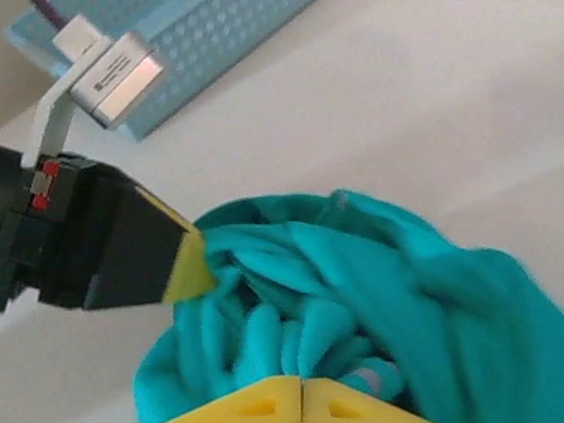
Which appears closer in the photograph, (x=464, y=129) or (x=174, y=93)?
(x=464, y=129)

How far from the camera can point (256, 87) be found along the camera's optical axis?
21.92 inches

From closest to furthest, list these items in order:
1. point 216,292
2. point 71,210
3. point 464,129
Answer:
1. point 71,210
2. point 216,292
3. point 464,129

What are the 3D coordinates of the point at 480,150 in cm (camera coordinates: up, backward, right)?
(4.5, -42.3, 14.5)

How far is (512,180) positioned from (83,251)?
0.282 metres

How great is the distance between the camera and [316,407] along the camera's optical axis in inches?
3.15

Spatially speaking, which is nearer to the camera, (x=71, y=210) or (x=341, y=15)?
(x=71, y=210)

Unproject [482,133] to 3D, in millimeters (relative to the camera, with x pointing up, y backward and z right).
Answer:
(58, -432, 149)

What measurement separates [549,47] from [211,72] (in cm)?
30.6

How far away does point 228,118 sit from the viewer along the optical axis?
540mm

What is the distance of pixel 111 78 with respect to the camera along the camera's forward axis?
0.257 metres

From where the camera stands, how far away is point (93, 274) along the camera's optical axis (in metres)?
0.265

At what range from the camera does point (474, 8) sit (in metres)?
0.531

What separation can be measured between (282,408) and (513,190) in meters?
0.350

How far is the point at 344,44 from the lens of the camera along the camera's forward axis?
0.558 metres

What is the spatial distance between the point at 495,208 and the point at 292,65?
0.260 meters

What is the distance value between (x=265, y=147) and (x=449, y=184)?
0.161m

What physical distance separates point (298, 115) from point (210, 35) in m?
0.124

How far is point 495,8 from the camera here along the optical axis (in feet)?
1.711

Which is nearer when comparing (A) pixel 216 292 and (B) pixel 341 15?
(A) pixel 216 292

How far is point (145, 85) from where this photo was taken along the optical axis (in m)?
0.259

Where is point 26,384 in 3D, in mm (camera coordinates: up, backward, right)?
(-121, -416, -179)

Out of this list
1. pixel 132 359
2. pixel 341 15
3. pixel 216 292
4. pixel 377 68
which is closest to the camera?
pixel 216 292
